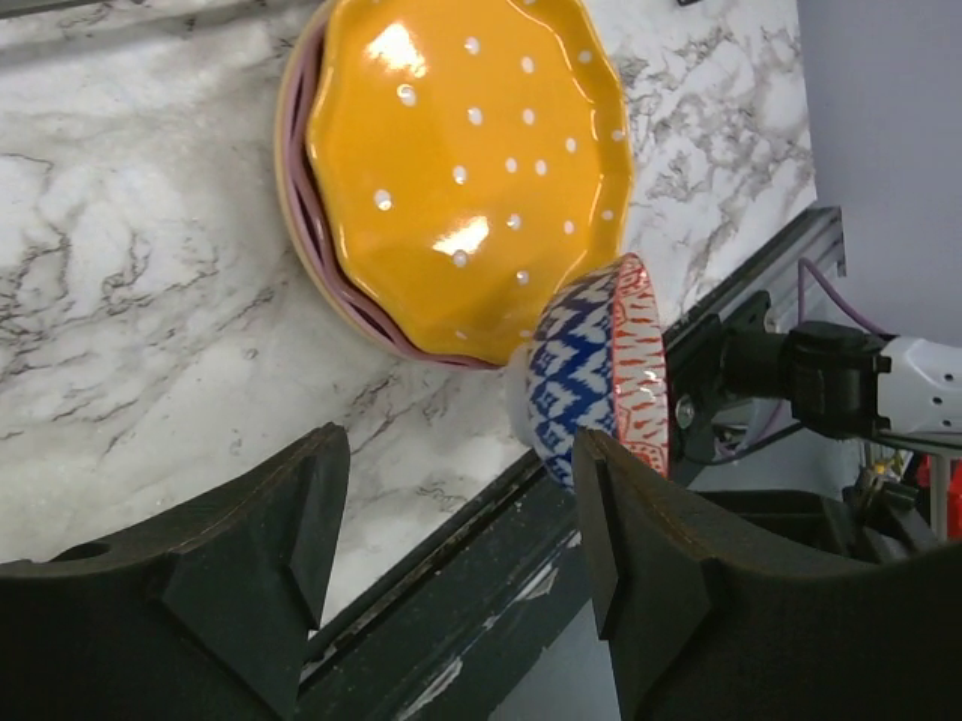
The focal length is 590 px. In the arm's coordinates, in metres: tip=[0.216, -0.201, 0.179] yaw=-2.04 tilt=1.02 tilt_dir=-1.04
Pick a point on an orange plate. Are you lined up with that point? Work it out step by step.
Orange plate: pixel (469, 150)
Where the gripper would land if lowered vertically: (236, 389)
Offset right in the picture ≈ 0.097 m
Offset up in the picture ≈ 0.115 m
Picture right, in the arm's axes = (cos(yaw), sin(yaw)) = (cos(-2.04), sin(-2.04)) = (-0.452, -0.892)
Picture up, in the arm's axes = (-sin(yaw), cos(yaw)) = (0.892, -0.452)
Move = offset right × picture right + offset up × picture up = 0.097 × (-0.452, -0.892) + 0.115 × (0.892, -0.452) = (0.059, -0.139) m
Goal = tip + move = (0.216, -0.201) + (0.059, -0.139) = (0.275, -0.340) m
Length of the move = √(0.059² + (-0.139)²) = 0.151 m
Lined up (within 0.02 m)? 0.151 ≥ 0.02, so no
